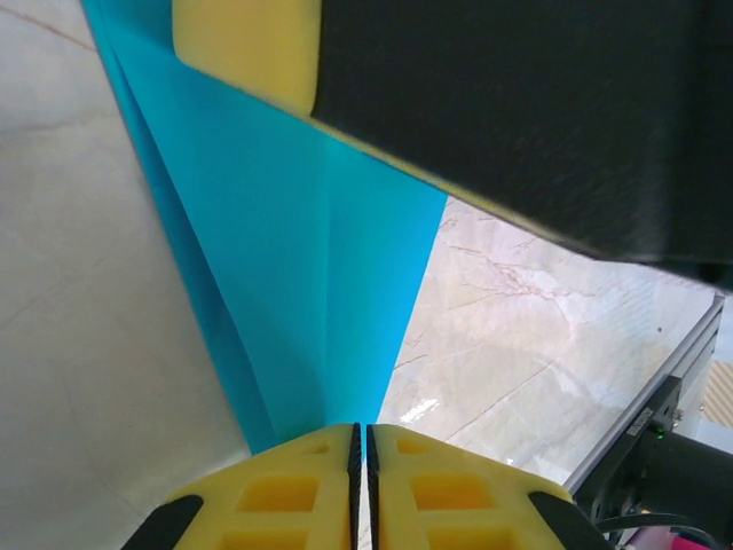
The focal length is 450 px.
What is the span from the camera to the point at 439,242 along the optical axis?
0.432 feet

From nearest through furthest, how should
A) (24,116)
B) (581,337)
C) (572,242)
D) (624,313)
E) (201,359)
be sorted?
(572,242) → (24,116) → (201,359) → (581,337) → (624,313)

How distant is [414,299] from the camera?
0.419 feet

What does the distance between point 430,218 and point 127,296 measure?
0.259 ft

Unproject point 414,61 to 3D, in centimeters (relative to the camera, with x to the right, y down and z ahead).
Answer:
(0.5, -1.9, 4.0)

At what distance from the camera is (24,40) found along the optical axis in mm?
60

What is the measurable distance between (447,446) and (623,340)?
0.256 meters

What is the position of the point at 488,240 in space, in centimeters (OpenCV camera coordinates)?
(4.3, -1.2, 15.0)

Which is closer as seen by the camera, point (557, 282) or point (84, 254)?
point (84, 254)

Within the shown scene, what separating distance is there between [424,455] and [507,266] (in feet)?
0.340

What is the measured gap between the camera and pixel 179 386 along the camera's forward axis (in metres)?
0.085

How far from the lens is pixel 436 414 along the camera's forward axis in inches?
5.91

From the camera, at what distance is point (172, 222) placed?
0.078m

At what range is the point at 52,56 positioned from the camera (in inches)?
2.46

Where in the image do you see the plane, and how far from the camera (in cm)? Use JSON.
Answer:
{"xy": [309, 264], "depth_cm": 10.0}

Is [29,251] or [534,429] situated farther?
[534,429]

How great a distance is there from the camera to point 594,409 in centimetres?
27.3

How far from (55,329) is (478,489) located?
70mm
